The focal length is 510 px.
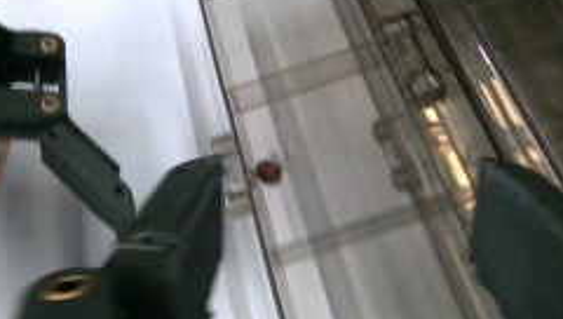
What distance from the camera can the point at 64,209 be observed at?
0.257 m

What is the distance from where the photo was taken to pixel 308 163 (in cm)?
25.1

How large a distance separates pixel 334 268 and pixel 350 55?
0.381 feet

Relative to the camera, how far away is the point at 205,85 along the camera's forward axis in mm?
280

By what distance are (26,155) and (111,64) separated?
0.222ft

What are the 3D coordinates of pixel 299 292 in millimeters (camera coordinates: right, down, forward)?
(8, 58, 224)

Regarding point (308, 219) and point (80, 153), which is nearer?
point (80, 153)

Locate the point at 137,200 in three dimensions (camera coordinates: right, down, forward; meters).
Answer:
(-0.071, 0.020, 0.253)

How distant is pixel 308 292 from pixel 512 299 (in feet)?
0.475

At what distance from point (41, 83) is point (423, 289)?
6.74 inches

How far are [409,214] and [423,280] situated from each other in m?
0.030

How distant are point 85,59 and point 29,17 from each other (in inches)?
2.15

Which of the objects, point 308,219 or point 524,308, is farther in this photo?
point 308,219

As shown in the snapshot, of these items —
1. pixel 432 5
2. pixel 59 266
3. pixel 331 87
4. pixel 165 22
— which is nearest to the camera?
pixel 432 5

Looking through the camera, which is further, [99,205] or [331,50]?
[331,50]

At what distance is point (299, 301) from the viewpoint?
0.223 metres

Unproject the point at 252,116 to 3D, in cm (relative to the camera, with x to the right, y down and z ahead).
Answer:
(-1.5, -2.3, 26.9)

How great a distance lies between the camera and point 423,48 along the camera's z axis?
0.162 meters

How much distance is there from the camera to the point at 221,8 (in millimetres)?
302

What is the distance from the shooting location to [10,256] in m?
0.250

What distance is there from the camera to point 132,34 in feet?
0.988

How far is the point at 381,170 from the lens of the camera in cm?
24.4

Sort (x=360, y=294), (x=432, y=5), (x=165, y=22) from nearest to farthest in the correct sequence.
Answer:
1. (x=432, y=5)
2. (x=360, y=294)
3. (x=165, y=22)
